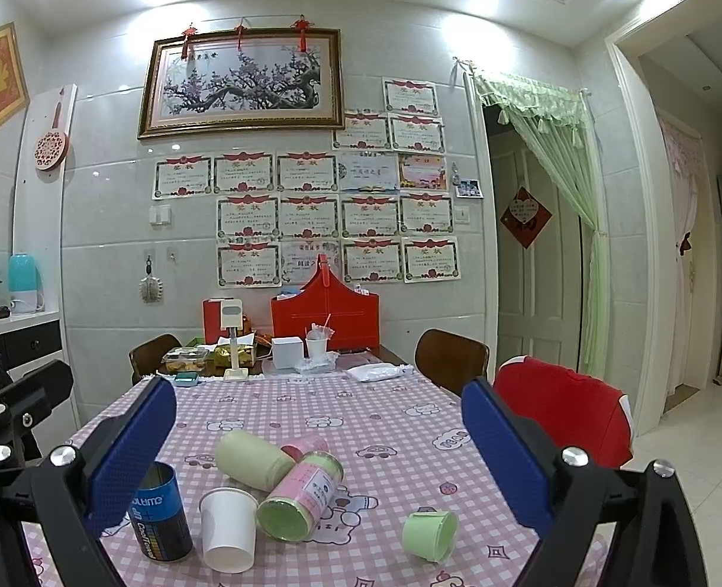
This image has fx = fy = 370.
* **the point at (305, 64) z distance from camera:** 1.487m.
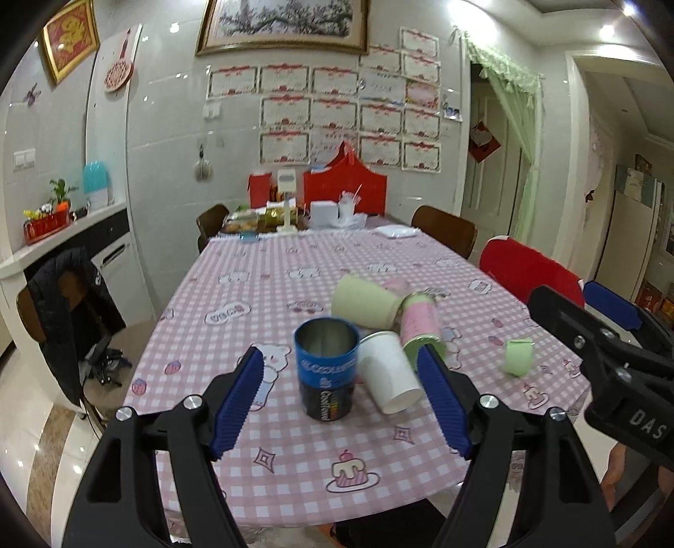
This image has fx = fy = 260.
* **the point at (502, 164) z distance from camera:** 1.867m.
